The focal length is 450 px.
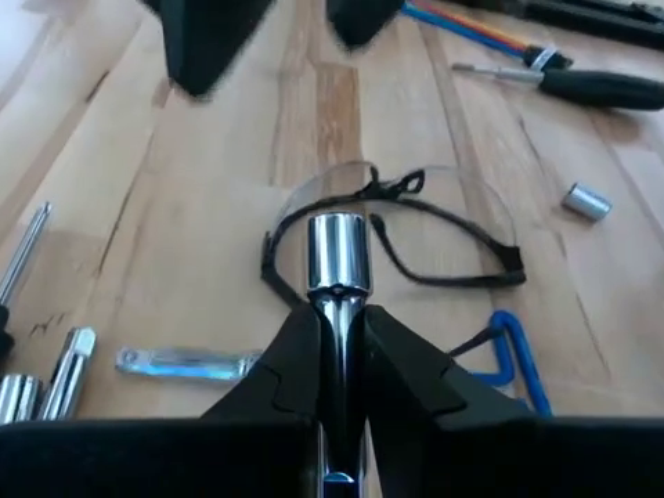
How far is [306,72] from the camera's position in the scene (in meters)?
0.354

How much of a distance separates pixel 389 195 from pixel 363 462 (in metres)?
0.206

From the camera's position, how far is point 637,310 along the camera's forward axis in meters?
0.271

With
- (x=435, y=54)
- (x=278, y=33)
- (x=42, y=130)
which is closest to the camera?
(x=42, y=130)

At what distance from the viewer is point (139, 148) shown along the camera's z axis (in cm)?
25.8

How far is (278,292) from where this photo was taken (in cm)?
21.6

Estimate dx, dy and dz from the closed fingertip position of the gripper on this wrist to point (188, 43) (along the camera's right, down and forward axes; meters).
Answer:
(-0.039, -0.071, 0.002)

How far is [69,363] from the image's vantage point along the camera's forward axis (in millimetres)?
164

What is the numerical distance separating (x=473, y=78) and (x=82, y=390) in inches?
15.50

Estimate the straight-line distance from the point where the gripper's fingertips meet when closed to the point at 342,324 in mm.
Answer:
11

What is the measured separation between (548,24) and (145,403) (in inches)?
23.27

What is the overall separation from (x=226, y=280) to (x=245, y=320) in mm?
24

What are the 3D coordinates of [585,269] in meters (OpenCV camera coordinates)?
(0.154, 0.012, 0.283)

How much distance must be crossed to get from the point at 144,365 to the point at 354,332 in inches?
4.41

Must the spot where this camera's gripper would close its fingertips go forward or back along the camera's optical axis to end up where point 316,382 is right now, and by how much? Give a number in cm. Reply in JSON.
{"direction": "back", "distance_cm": 4.0}

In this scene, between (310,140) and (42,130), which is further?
(310,140)

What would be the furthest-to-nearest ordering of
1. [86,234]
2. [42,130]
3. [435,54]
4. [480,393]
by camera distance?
[435,54] → [42,130] → [86,234] → [480,393]

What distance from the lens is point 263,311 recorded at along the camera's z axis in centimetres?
21.0

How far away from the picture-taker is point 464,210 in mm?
291

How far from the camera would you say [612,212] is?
1.077ft

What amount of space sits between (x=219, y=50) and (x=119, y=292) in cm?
12.5

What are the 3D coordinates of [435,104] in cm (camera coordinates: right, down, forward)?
(8.2, -11.6, 36.7)

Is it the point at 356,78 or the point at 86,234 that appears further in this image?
the point at 356,78

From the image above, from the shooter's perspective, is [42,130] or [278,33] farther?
[278,33]

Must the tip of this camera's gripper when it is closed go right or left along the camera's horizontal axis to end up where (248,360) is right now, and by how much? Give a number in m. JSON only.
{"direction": "left", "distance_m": 0.037}

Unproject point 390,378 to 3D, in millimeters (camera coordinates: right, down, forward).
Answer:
(10, 23, 79)

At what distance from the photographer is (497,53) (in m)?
0.460
